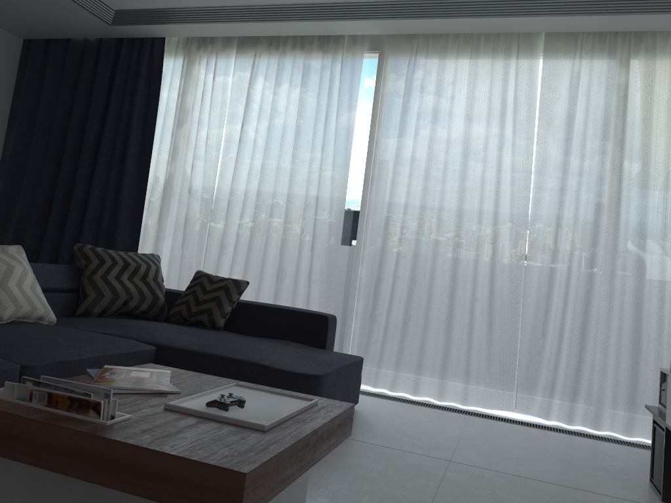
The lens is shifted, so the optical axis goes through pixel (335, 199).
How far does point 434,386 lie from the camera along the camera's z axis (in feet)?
12.7

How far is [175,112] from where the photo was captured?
4827 mm

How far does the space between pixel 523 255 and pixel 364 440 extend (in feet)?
5.66

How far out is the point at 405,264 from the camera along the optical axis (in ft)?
13.4

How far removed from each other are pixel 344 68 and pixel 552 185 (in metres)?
1.76

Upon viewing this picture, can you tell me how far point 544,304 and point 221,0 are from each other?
3007 mm

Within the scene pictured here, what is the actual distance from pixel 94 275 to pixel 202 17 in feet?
6.86

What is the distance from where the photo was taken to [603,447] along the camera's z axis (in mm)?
3184

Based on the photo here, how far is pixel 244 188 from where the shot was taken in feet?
15.1

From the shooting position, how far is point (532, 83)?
3.96 m

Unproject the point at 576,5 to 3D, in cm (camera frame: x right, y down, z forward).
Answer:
(147, -119, 353)

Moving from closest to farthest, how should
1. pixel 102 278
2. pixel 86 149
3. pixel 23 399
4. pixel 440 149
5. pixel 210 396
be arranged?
pixel 23 399
pixel 210 396
pixel 102 278
pixel 440 149
pixel 86 149

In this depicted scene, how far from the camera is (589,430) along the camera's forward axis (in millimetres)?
3555

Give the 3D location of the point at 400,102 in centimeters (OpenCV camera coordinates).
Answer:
(48, -72, 428)

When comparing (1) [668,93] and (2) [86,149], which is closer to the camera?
(1) [668,93]

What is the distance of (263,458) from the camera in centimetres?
126

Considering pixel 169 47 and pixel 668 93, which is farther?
pixel 169 47

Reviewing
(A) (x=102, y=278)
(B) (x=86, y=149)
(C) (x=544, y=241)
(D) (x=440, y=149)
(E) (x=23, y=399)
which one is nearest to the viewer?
(E) (x=23, y=399)

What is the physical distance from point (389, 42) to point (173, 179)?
6.78 feet

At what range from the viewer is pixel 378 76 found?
446cm

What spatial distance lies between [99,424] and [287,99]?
3479 mm

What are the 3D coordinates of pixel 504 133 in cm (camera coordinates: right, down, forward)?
(115, -45, 395)
